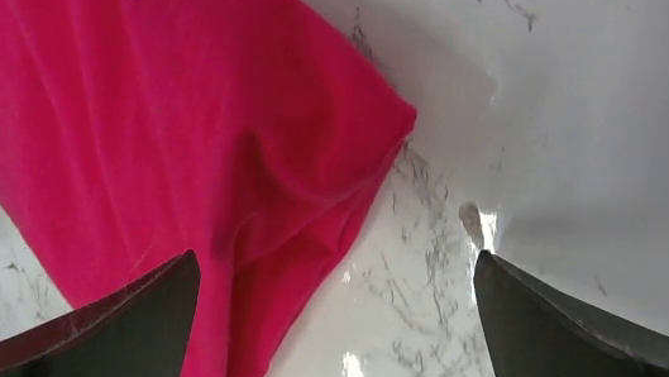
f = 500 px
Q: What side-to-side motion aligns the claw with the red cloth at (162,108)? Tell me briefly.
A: It comes to 0.057 meters to the left.
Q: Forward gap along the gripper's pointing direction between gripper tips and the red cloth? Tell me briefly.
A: It's 0.048 meters.
